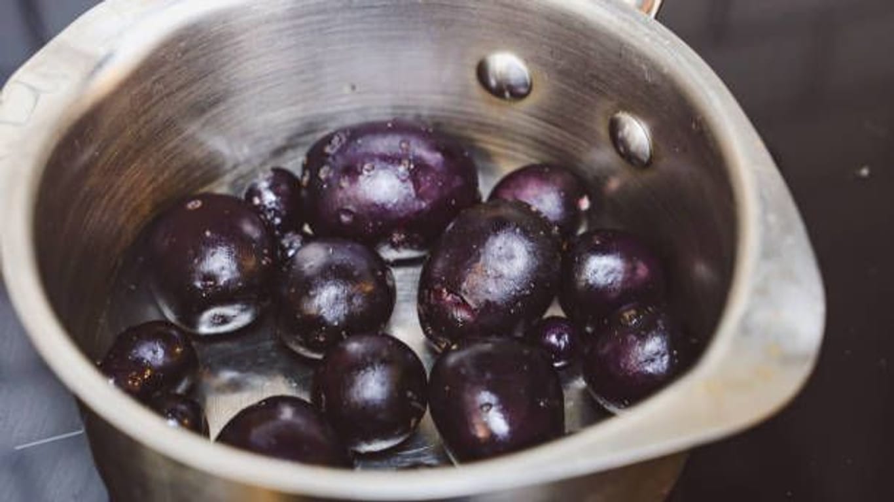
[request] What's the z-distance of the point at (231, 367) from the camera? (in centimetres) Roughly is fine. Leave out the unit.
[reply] 43
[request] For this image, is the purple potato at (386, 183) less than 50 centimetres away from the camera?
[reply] yep
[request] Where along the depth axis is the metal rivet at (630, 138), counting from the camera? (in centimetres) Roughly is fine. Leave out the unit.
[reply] 44
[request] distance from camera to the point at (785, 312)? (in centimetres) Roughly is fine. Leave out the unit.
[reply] 34
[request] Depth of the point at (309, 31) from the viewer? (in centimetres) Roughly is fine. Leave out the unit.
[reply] 45
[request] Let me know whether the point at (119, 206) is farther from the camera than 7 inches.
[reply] yep
